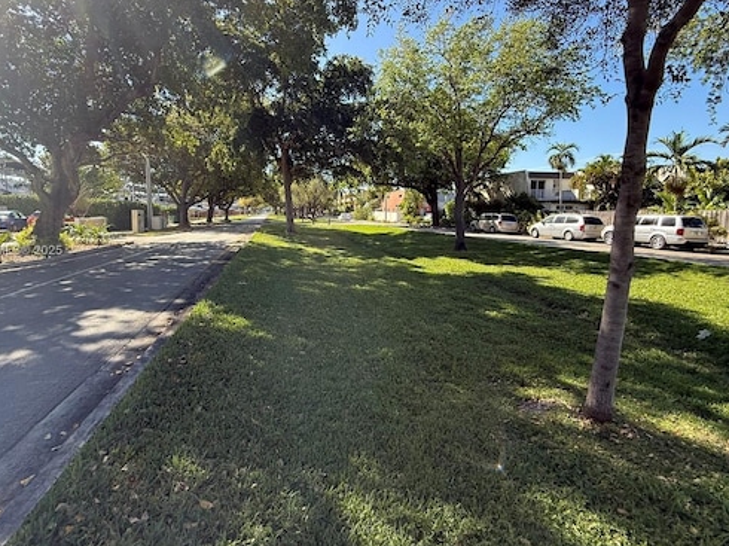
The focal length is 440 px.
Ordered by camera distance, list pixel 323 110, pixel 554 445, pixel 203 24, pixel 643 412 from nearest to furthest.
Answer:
pixel 554 445 < pixel 643 412 < pixel 203 24 < pixel 323 110

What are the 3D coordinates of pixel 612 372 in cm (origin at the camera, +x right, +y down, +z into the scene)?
(204, 82, 374)

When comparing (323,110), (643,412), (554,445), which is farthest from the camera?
(323,110)

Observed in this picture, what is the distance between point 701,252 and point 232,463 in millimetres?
23647

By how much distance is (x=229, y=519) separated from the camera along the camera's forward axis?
7.86ft

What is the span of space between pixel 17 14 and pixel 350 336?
15.9 meters

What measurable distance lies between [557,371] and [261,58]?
43.6 feet

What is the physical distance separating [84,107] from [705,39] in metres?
18.2

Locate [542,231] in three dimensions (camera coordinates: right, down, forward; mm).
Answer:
(11747, -2817, 29378)

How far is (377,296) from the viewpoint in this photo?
8777 mm

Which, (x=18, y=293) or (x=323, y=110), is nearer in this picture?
(x=18, y=293)

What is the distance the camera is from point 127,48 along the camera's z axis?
13594mm

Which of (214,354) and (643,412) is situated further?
(214,354)

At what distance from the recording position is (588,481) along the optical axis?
293 cm

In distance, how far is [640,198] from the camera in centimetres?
357

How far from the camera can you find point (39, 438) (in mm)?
3354

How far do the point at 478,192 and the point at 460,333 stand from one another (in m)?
38.5

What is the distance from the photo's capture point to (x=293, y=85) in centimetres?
2165

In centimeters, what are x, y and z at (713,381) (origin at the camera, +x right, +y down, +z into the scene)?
(375, 116, 493)

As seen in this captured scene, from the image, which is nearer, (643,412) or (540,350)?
(643,412)

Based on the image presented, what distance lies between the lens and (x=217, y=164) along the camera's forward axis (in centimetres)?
3194

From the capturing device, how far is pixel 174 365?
4585 mm

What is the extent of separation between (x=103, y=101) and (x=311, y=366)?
16159 mm
